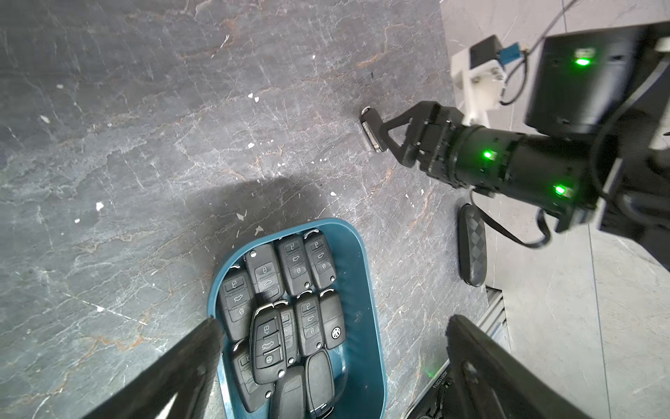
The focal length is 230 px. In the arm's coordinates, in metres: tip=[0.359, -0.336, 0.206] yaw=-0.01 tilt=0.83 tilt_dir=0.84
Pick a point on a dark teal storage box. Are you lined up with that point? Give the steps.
Dark teal storage box: pixel (357, 276)
Spot straight below the gripper: (234, 273)
Gap right in the picture ~ 0.133 m
Gap up in the picture ~ -0.013 m
Picture right, in the arm's axes = (cos(yaw), sin(yaw)) = (cos(-0.01), sin(-0.01)) = (1.000, -0.010)
Picture up, in the arm's axes = (-sin(yaw), cos(yaw)) = (0.010, 1.000)
Move = gap right * picture right + gap up * picture up = 0.133 * (1.000, -0.010) + (-0.013) * (0.010, 1.000) = (0.133, -0.014) m
Goal = tip + move = (0.359, -0.336) + (0.133, -0.014) = (0.492, -0.350) m
Distance to move = sqrt(0.133**2 + (-0.014)**2) = 0.134 m
Lined up (within 0.02 m)? 0.134 >= 0.02, so no
